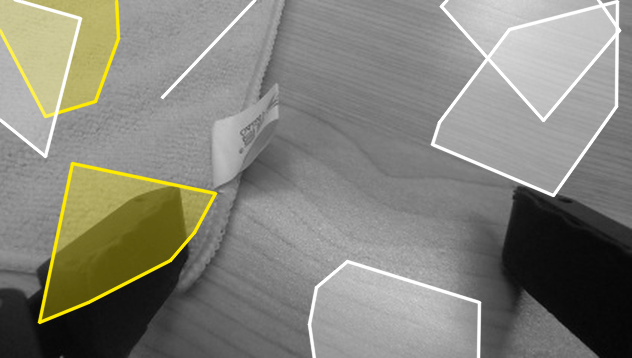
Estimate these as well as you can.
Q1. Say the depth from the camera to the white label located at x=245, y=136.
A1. 9.4 cm

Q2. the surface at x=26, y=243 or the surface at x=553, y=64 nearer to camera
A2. The surface at x=26, y=243

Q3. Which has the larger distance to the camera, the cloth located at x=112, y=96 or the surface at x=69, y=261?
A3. The cloth located at x=112, y=96

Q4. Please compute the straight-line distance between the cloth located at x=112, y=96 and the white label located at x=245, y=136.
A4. 5.1 cm

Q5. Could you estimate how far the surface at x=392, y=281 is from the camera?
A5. 9.3 cm

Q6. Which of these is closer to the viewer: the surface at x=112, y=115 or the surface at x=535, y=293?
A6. The surface at x=535, y=293

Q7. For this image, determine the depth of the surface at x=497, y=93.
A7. 12.3 cm

